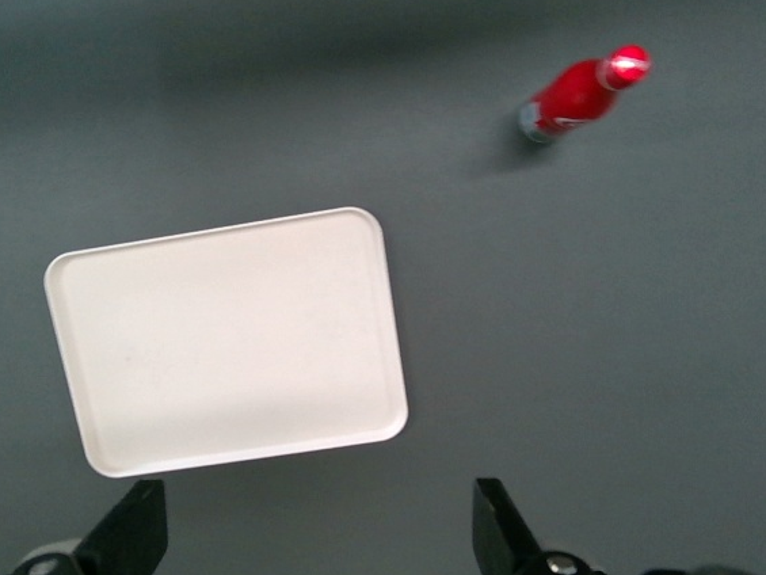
Input: Does the bottle fall outside a 55 cm radius around the gripper's fingertips?
[A] No
[B] Yes
Output: A
Input: From the camera's view, does the gripper sit left or right of the red cap located at <628, 64>?
[A] left
[B] right
Output: A
